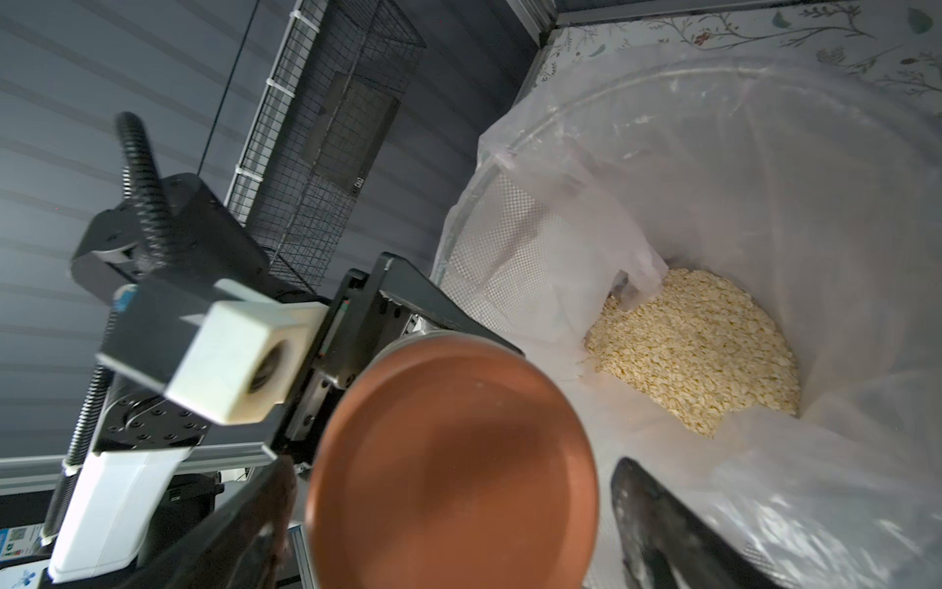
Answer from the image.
the lid separation from fingertips - 12 mm
